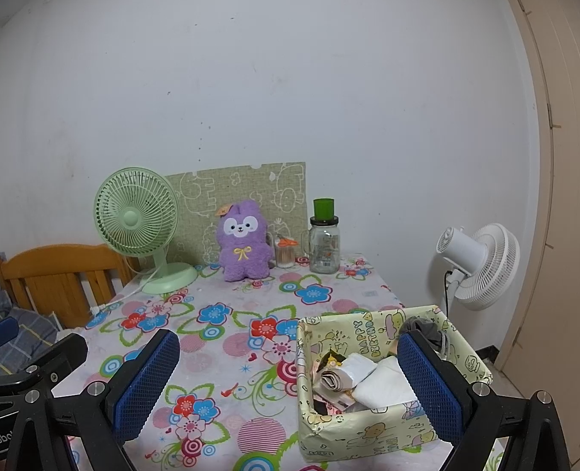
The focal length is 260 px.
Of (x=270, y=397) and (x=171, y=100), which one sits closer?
(x=270, y=397)

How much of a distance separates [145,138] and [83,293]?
2.071 ft

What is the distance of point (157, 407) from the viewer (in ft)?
0.894

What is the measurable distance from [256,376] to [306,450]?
0.549ft

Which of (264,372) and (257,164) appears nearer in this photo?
(264,372)

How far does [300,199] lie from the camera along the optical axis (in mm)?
764

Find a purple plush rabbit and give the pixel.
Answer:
(243, 242)

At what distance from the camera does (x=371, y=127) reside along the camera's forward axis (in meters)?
0.716

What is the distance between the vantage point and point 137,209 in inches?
20.00

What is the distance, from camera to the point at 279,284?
628 millimetres

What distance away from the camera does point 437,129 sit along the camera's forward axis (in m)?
0.723

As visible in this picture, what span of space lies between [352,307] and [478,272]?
0.464 meters

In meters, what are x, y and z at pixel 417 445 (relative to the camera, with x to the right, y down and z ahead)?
(0.147, 0.232, 0.199)

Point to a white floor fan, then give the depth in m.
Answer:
(478,259), 0.639 m

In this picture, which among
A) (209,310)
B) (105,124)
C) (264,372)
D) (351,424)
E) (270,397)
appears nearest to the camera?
(351,424)

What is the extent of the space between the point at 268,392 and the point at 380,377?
15.3cm

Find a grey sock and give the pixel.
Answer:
[427, 332]

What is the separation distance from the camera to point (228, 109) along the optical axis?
26.66 inches

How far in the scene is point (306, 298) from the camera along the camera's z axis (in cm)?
55.4

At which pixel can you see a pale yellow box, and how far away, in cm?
[375,434], 17.1 cm

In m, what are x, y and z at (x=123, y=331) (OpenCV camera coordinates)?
(-0.347, 0.191, 0.441)
